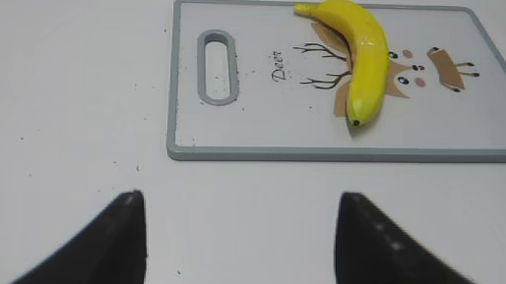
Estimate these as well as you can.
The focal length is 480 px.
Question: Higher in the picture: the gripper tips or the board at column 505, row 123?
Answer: In the picture, the board at column 505, row 123 appears higher than the gripper tips.

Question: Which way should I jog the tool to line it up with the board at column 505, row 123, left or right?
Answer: That's right.

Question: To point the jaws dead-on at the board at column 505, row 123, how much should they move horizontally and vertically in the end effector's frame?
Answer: Move 25.9 cm right and 11.2 cm down.

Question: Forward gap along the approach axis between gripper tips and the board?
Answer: Around 33.2 cm to go.

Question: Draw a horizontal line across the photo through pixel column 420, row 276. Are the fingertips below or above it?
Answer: In the photo, the fingertips are above pixel column 420, row 276.

